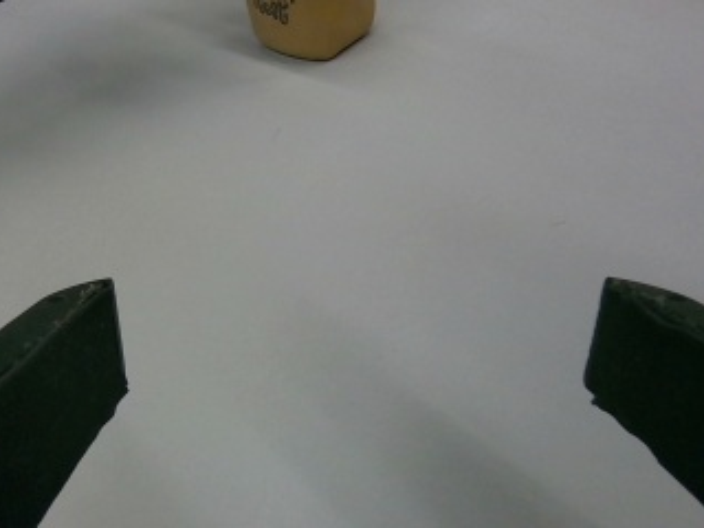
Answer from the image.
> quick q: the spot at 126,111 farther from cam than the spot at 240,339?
yes
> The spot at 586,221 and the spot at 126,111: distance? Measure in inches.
10.6
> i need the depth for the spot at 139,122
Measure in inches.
11.1
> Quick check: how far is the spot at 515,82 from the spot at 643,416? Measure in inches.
8.7
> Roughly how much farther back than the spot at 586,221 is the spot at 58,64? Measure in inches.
6.2
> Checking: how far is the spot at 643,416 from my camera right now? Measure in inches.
3.3
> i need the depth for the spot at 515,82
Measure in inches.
10.4
